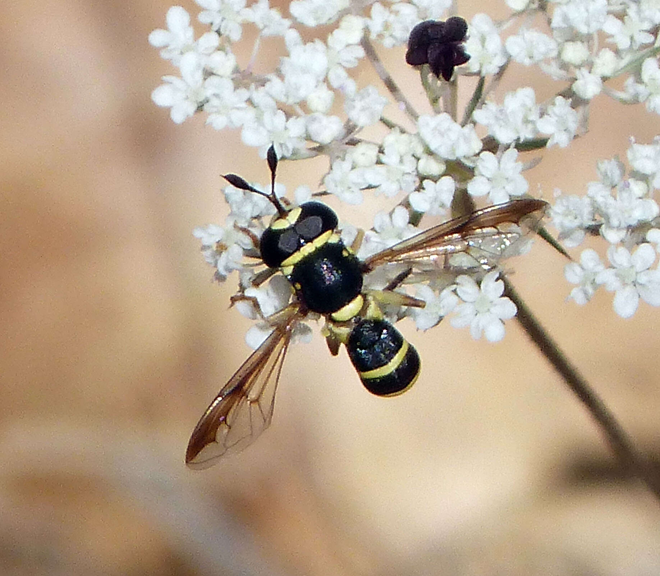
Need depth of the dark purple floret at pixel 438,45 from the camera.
5 centimetres
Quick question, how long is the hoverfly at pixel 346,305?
2 centimetres
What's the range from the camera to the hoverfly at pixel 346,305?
5 centimetres
